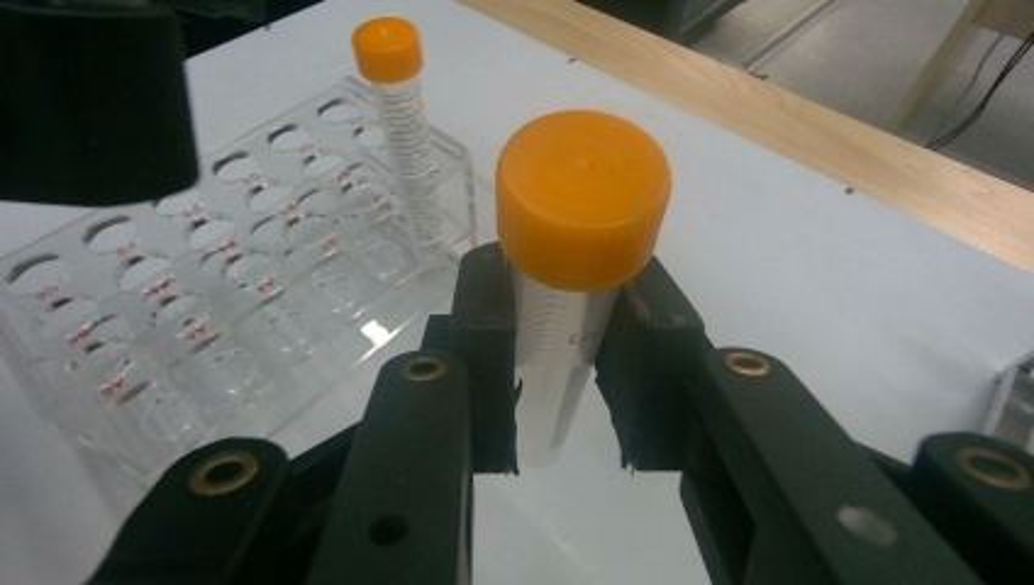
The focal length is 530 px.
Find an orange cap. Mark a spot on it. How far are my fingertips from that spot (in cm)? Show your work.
Where the fingertips would meet: at (558, 323), depth ≈ 11.2 cm
Orange cap: at (386, 40), depth ≈ 16.0 cm
Ahead = object depth - fingertip depth = 16.0 - 11.2 = 4.8 cm
Right of the fingertips ≈ -4.8 cm
Down from the fingertips ≈ -8.3 cm
Distance = sqrt(ahead^2 + right^2 + down^2) = sqrt(4.8^2 + (-4.8)^2 + (-8.3)^2) = 10.7 cm
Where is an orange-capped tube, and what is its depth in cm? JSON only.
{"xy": [584, 174], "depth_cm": 5.5}
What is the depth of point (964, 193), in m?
0.324
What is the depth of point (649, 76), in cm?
39.9
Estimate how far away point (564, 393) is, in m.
0.102
